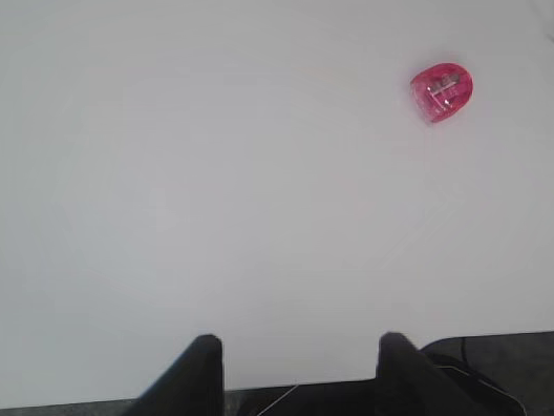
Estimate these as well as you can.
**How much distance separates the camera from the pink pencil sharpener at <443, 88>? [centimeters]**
36.9

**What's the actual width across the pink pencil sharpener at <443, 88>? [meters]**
0.041

